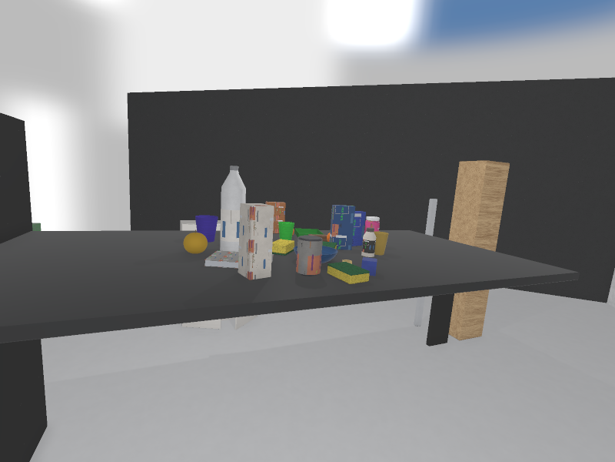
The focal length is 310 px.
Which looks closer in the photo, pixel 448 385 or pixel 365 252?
pixel 365 252

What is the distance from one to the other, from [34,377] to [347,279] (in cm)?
141.2

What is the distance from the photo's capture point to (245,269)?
0.86 metres

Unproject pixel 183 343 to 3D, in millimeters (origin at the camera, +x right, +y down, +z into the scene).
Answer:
(-874, 793, 2200)

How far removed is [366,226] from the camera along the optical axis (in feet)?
4.56

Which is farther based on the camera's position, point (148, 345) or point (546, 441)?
point (148, 345)

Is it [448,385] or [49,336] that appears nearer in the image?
[49,336]

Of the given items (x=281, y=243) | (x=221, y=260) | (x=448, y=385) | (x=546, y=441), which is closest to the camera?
(x=221, y=260)

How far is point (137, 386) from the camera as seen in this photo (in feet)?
5.71

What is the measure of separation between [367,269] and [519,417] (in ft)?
4.90

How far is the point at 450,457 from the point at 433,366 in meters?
0.76

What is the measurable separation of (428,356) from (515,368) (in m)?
0.58

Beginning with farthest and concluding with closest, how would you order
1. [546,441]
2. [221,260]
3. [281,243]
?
[546,441]
[281,243]
[221,260]

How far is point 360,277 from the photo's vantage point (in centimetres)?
88.4

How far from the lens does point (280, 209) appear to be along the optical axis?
158.0 cm

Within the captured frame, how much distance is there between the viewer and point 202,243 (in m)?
1.07

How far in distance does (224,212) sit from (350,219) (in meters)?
0.51

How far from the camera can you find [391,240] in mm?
1610

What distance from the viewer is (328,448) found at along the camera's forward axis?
141.4 centimetres

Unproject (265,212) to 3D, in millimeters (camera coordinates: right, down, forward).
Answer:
(-113, -49, 842)

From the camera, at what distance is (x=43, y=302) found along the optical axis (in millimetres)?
627

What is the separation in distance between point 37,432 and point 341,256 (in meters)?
1.49

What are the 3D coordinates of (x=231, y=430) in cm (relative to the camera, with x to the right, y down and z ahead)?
(-36.1, 94.2, 147.6)
